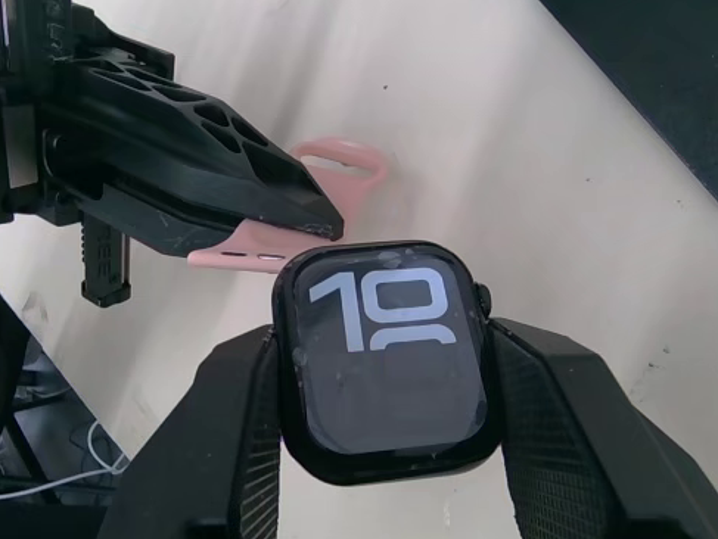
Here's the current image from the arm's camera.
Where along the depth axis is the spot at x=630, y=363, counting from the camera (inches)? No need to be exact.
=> The depth is 6 in.
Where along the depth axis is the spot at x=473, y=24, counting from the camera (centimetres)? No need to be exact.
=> Roughly 19 cm.
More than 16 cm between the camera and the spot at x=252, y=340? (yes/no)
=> No.
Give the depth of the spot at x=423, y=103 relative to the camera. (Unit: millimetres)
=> It's about 202 mm away.
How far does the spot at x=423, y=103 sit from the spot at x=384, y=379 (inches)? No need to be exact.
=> approx 5 in
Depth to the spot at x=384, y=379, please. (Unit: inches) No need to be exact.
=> Its depth is about 4 in.
